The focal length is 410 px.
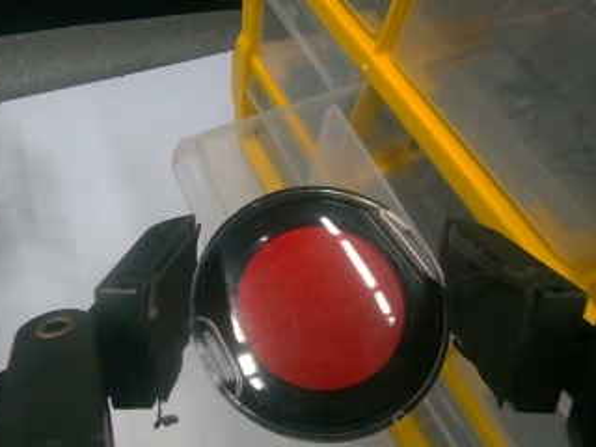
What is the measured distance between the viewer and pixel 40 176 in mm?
368

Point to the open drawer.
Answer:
[274,159]

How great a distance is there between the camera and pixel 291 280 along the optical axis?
8.2cm

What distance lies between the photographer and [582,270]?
141mm

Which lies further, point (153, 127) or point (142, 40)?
point (142, 40)

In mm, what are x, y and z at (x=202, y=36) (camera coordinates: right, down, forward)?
(-306, -596, 1269)

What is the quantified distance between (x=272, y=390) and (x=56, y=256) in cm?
33.1

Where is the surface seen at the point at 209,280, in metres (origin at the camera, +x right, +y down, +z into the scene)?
(-0.018, 0.012, 0.082)

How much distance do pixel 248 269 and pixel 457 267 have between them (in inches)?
1.75

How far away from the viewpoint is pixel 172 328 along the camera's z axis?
76 millimetres

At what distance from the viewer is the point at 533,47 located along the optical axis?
0.443ft

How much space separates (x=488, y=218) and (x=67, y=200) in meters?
0.35

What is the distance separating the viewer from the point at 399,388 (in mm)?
73

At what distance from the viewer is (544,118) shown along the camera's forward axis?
5.47 inches

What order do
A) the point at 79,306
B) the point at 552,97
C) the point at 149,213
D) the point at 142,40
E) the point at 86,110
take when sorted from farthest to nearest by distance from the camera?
the point at 142,40 → the point at 86,110 → the point at 149,213 → the point at 79,306 → the point at 552,97

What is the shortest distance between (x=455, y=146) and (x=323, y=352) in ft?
0.41

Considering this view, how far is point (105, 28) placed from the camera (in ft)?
4.00

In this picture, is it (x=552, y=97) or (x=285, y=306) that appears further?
(x=552, y=97)
